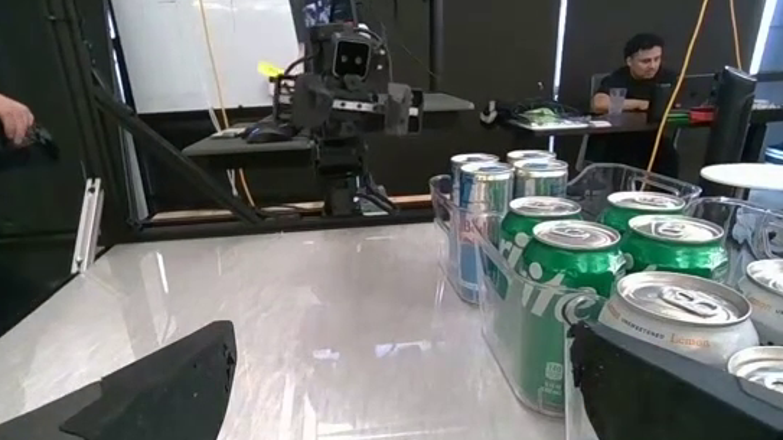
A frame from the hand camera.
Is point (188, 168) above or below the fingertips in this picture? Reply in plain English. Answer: Point (188, 168) appears above the fingertips in the picture.
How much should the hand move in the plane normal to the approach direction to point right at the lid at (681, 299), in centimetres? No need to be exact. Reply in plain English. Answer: The sideways and vertical offset from the gripper's axis to the lid at (681, 299) is 14 centimetres right and 4 centimetres down.
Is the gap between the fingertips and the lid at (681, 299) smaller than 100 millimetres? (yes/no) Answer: No.
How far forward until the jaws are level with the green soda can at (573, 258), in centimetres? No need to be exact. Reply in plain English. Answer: The approach-axis offset between the TCP and the green soda can at (573, 258) is 18 centimetres.
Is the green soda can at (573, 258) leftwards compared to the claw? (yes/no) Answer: No.
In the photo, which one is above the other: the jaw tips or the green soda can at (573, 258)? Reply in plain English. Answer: The green soda can at (573, 258) appears above the jaw tips in the photo.
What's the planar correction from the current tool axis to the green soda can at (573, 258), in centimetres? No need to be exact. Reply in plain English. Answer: In the gripper frame, pointing the fingers straight at the green soda can at (573, 258) calls for a shift of 13 centimetres right and 5 centimetres down.
